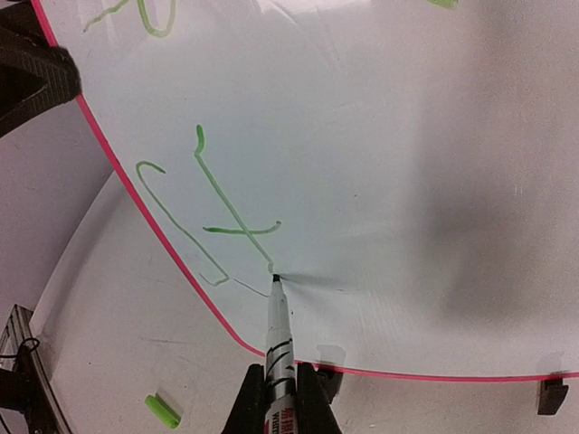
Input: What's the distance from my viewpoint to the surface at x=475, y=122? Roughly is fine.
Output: Somewhere near 7cm.
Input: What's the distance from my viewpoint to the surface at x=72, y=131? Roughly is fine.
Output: Somewhere near 47cm.
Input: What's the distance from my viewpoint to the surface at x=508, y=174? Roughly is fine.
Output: Somewhere near 8cm.
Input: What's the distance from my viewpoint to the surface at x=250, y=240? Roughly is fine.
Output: Somewhere near 14cm.
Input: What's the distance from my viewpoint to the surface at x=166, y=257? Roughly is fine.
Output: Somewhere near 34cm.
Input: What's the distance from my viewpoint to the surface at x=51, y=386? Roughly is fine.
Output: Somewhere near 33cm.
